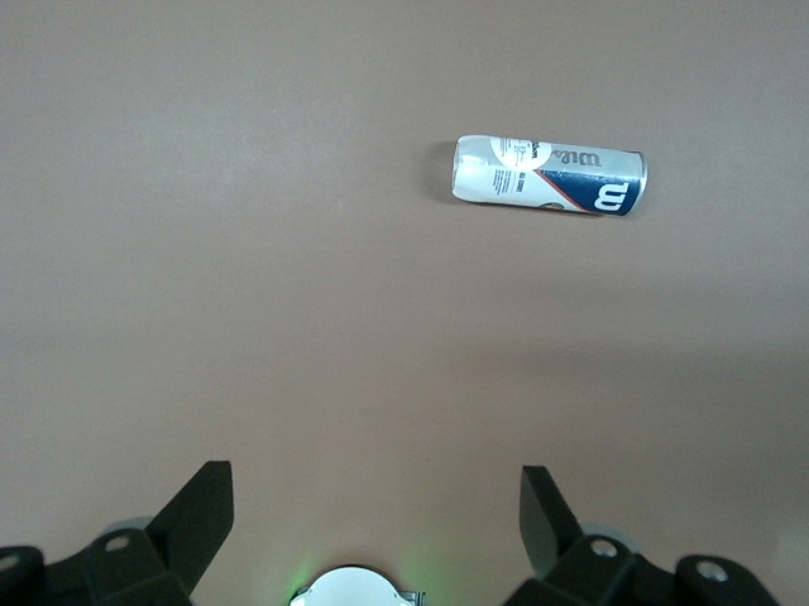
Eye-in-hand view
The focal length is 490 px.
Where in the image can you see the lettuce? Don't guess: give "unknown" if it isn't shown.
unknown
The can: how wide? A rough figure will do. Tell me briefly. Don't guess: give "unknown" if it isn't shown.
Looks like 7 centimetres.
